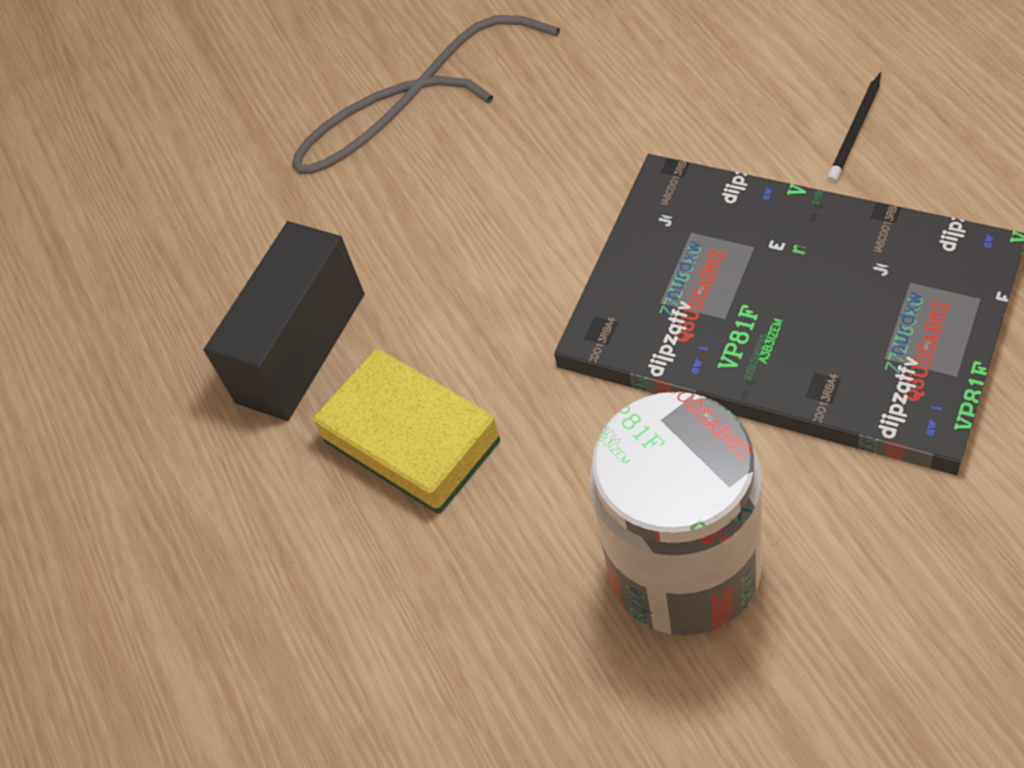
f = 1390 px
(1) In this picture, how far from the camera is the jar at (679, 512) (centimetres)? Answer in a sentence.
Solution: That's 66.3 cm.
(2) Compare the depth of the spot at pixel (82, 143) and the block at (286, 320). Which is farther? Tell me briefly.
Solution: The spot at pixel (82, 143).
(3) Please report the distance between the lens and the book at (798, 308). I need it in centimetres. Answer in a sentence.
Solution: The book at (798, 308) sits about 84.7 cm away.
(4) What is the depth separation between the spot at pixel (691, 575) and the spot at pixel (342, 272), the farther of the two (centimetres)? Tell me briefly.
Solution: 19.4 cm, approximately.
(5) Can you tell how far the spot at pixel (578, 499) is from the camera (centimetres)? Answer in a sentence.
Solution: I'd estimate 81.7 cm.
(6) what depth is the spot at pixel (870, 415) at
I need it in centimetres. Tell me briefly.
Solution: Somewhere near 79.9 cm.
